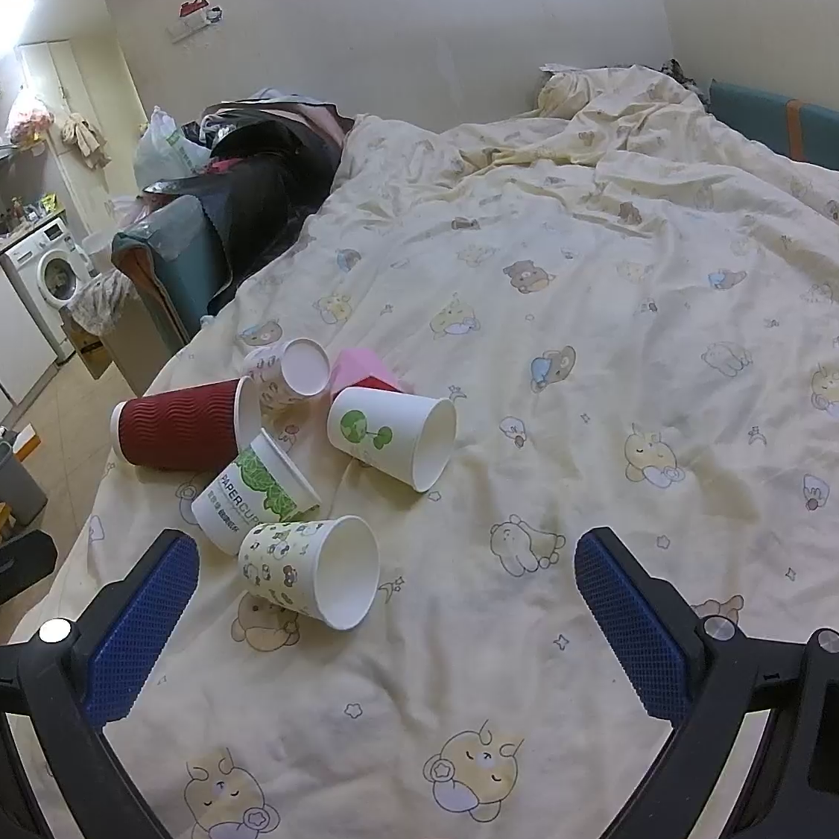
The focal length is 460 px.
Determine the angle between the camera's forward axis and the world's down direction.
approximately 48°
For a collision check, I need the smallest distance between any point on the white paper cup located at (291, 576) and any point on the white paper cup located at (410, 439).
approximately 4.4 cm
